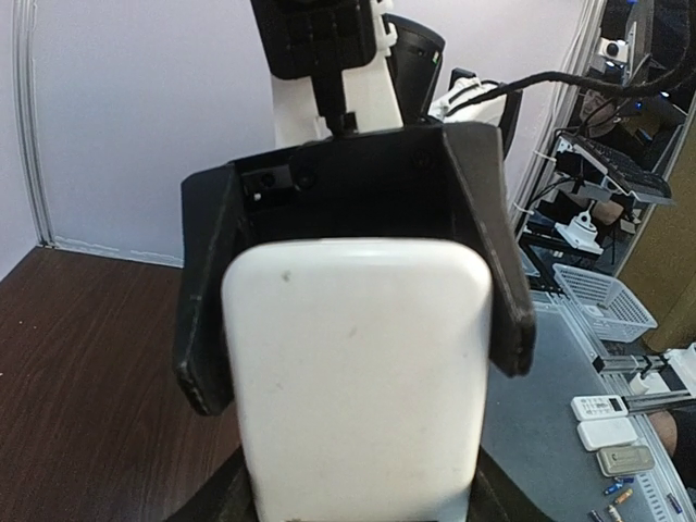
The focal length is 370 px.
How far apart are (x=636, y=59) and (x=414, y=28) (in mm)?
595

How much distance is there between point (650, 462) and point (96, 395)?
0.86 metres

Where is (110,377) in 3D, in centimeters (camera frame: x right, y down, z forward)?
(-34.5, 14.8, 41.7)

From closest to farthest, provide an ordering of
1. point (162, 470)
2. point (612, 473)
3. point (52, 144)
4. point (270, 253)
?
1. point (270, 253)
2. point (162, 470)
3. point (612, 473)
4. point (52, 144)

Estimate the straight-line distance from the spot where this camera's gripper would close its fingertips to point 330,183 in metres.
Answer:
0.09

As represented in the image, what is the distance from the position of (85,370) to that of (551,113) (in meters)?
0.87

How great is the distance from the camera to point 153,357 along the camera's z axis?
0.47 meters

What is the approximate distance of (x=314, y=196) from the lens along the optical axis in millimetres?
122

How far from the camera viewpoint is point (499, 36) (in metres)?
0.50

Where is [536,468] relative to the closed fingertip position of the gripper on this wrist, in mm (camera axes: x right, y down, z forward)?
(256, 229, 338)

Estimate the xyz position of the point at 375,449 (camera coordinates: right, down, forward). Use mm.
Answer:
(4, 35, 67)

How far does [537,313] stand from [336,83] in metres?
0.78

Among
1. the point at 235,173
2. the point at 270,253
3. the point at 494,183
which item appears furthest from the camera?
the point at 235,173

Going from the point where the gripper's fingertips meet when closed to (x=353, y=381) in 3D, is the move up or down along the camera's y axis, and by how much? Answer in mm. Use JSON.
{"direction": "up", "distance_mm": 33}

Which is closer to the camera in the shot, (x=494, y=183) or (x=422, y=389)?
(x=422, y=389)

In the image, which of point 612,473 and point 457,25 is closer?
point 612,473

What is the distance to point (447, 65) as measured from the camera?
53.1cm

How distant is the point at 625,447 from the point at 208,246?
67.4 centimetres

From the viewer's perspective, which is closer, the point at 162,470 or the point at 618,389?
the point at 162,470

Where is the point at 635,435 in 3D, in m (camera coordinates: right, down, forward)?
(0.488, 0.287, 0.470)

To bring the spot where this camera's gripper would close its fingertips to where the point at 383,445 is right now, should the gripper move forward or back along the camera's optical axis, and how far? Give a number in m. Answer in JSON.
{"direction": "back", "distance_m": 0.026}

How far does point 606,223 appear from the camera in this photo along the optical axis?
112.5 centimetres

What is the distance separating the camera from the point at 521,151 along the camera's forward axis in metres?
0.61

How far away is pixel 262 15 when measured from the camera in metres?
0.09

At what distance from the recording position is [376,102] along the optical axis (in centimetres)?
12.3

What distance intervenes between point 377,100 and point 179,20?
1.856 ft

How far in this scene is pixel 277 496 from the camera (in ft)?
0.23
